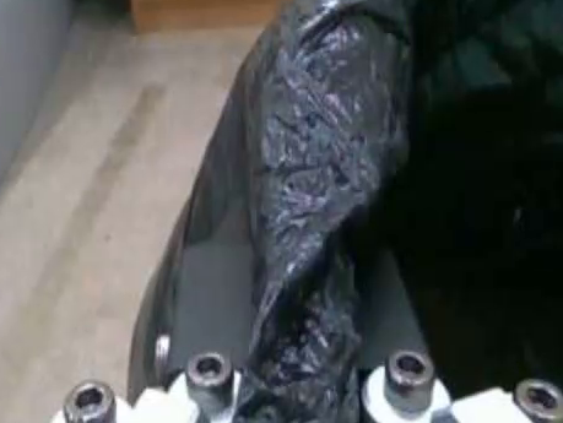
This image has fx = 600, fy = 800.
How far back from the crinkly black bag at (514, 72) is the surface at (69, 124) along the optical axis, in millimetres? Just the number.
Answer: 797
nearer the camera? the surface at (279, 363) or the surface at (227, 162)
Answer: surface at (279, 363)
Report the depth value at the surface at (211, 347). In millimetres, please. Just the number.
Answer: 104
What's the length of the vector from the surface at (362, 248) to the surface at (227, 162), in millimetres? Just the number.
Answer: 38
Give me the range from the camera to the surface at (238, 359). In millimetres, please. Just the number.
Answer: 102
